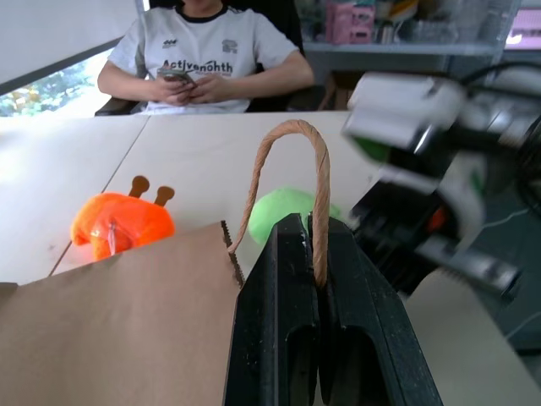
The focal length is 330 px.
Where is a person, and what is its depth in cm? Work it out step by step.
Location: (216, 50)
Edge pixels: (109, 58), (303, 55)
Size in pixels = √((303 − 109)² + (58 − 55)²) = 194 px
True size ≈ 61.3 cm
Depth = focal length × true size ÷ size in pixels = 330 × 61.3 ÷ 194 = 104.3 cm
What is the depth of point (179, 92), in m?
0.92
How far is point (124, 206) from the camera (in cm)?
33.6
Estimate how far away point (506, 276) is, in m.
0.15
